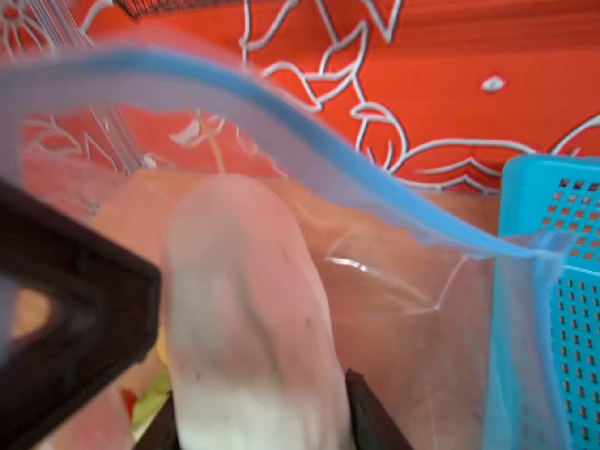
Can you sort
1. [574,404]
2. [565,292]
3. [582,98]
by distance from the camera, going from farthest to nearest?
[582,98]
[565,292]
[574,404]

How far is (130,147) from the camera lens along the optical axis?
60.9cm

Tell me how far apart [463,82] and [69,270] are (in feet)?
1.44

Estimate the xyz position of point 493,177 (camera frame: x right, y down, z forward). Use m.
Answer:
(0.267, -0.063, 0.448)

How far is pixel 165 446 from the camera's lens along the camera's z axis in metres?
0.07

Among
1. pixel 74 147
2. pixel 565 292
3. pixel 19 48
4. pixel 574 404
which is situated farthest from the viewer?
pixel 74 147

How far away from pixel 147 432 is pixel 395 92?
426 millimetres

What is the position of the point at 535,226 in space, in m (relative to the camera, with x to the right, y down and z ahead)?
(0.244, 0.001, 0.341)

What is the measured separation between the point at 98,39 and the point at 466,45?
0.55m

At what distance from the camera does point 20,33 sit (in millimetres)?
418

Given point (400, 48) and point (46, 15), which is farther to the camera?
point (46, 15)

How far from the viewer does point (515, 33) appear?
13.13 inches

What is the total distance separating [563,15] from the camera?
0.32 m

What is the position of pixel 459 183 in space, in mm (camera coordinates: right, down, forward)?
(232, -58, 466)

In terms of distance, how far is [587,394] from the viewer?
0.902ft

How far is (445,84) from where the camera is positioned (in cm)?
38.3

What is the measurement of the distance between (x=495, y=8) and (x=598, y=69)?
0.12m

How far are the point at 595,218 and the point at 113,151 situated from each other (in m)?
0.74

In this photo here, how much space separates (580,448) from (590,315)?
118 millimetres

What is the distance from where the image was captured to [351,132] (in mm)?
460

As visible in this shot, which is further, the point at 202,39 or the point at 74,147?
the point at 74,147

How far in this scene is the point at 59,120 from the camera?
0.49 meters

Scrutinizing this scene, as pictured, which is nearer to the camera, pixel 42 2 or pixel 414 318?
pixel 414 318
